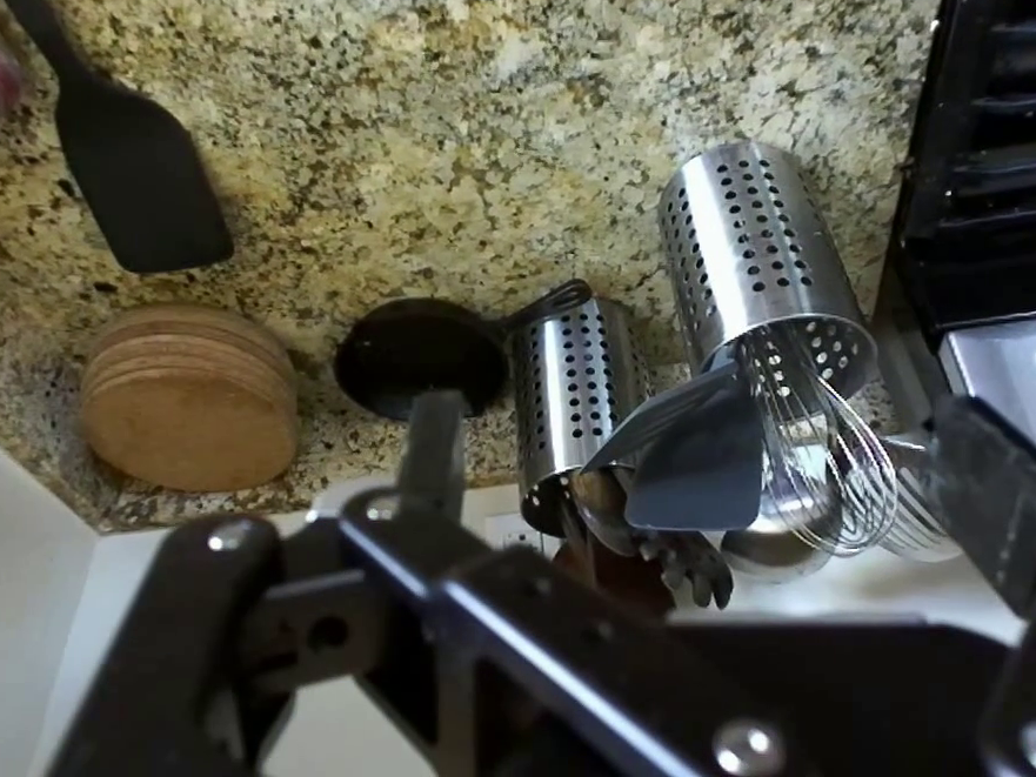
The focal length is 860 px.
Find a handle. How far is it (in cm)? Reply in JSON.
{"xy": [572, 293], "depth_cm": 72.7}
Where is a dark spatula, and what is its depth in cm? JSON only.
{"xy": [127, 146], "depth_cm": 60.9}
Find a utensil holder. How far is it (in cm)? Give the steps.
Position in the image: (749, 249)
Endpoints: (678, 313), (837, 250)
Size in pixels = √((837 − 678)² + (313 − 250)²) = 171 px
Real size ≈ 11.3 cm
Distance from the camera = focal length × real size / size in pixels = 860 × 11.3 / 171 = 56.8 cm
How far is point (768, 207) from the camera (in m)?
0.60
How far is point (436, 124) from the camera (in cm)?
61.9
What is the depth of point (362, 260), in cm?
71.6
